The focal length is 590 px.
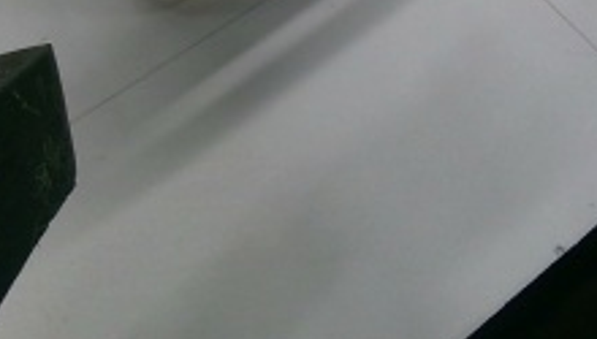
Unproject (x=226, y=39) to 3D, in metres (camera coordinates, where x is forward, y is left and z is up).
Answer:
(0.172, 0.021, 0.039)

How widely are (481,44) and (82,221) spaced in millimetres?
122

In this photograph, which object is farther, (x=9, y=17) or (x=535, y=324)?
(x=9, y=17)

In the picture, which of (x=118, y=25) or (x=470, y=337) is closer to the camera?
(x=470, y=337)

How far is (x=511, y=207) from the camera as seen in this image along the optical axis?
15.5 cm

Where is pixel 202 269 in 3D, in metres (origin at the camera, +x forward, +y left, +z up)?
(0.153, 0.024, -0.025)

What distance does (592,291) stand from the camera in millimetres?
148

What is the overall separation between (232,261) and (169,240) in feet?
0.057

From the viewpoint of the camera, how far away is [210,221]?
15.7 centimetres

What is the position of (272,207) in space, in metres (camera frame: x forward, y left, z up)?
(0.157, 0.007, -0.010)

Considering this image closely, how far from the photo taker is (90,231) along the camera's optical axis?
15.7cm

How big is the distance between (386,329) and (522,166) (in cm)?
5.7

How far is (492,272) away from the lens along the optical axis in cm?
15.1

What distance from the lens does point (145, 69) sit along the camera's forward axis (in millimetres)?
170

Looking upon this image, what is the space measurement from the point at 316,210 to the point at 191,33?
2.54 inches

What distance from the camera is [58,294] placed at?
15.3 centimetres

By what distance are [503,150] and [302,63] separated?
0.061 metres

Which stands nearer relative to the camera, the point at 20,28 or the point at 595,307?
the point at 595,307

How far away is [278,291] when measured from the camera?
151 mm

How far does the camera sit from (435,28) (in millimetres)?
171

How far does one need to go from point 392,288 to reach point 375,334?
12 mm
